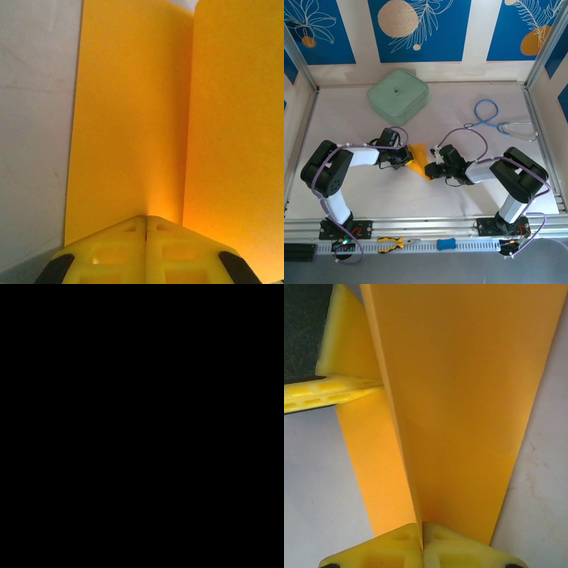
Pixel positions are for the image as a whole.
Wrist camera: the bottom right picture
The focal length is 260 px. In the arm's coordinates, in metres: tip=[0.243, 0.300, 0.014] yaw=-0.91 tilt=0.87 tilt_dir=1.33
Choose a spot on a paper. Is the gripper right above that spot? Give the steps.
Paper: at (474, 390)
Going straight down, the gripper lands at: (430, 534)
Gap right in the image: about 0.024 m
Gap up in the image: about 0.049 m
Image right, in the arm's axes = (cos(yaw), sin(yaw)) = (cos(-0.91), sin(-0.91)) = (0.614, -0.790)
Image up, in the arm's axes = (-sin(yaw), cos(yaw)) = (0.790, 0.614)
Move = gap right * image right + gap up * image up = 0.024 * (0.614, -0.790) + 0.049 * (0.790, 0.614) = (0.053, 0.011) m
Goal = tip + move = (0.243, 0.300) + (0.053, 0.011) = (0.296, 0.311) m
Length of the move = sqrt(0.053^2 + 0.011^2) = 0.054 m
Lined up (within 0.02 m)? 0.054 >= 0.02, so no
